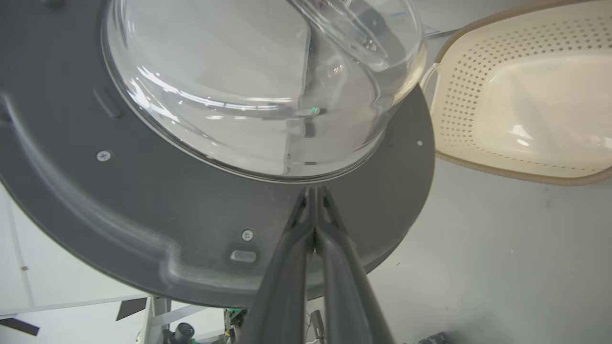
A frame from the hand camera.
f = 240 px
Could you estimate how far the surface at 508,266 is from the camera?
About 14.8 in.
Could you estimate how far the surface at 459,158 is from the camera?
About 16.8 in.
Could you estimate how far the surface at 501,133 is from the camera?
About 16.3 in.
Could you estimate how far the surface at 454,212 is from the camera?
About 18.5 in.
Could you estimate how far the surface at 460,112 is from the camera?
About 16.9 in.
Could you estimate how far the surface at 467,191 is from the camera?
About 17.9 in.
